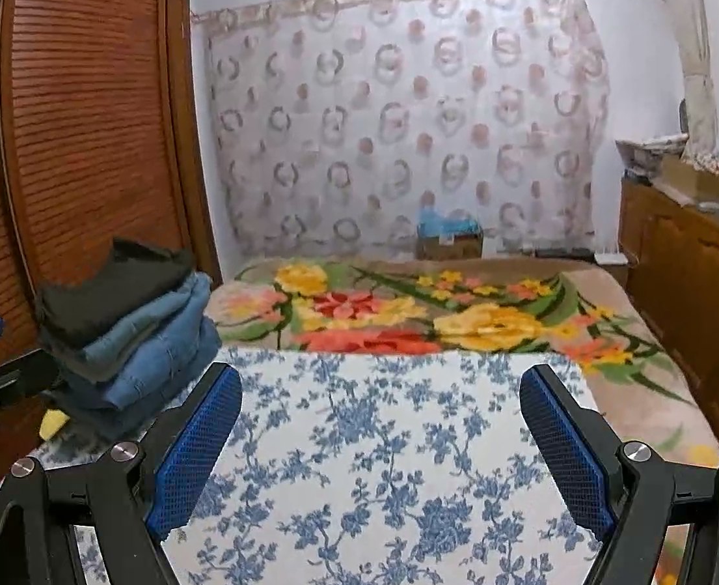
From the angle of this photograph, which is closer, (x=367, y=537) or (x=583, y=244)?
(x=367, y=537)

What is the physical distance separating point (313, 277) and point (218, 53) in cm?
158.3

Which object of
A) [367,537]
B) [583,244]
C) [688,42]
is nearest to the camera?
[367,537]

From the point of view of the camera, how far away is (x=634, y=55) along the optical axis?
1.519 meters

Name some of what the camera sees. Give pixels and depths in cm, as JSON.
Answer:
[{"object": "bright flowered blanket", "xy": [417, 313], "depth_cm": 122.3}, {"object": "louvred wooden wardrobe", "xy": [59, 143], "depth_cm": 79.5}]

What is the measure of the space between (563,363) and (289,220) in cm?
202.2

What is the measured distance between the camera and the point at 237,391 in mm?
121

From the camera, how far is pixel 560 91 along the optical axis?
1.699 meters

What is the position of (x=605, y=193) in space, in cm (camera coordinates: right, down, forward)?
(133.0, -52.0, 186.2)

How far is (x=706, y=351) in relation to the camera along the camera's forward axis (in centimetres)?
109.4

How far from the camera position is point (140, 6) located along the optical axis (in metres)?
0.963

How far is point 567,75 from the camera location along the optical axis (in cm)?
165.3

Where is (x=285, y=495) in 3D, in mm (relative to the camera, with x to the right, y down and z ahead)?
(-71, 193, 347)

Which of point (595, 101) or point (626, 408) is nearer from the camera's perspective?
point (626, 408)

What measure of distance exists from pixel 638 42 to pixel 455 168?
4.308 feet

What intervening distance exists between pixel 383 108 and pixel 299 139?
0.493m

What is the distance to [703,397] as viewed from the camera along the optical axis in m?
1.094

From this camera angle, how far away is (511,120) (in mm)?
1833
